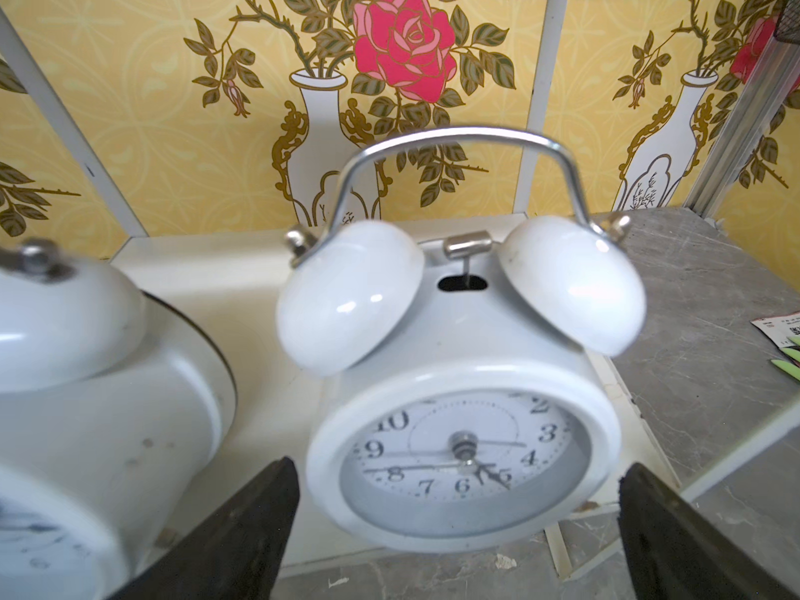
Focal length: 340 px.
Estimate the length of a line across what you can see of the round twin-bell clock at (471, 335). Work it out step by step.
True size ≈ 7.4 cm
Opposite edges: (302, 367), (645, 303)
Apparent size = √((645 − 302)² + (367 − 303)²) = 349 px
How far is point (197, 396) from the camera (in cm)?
9.8
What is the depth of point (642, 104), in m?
0.522
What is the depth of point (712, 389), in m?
0.350
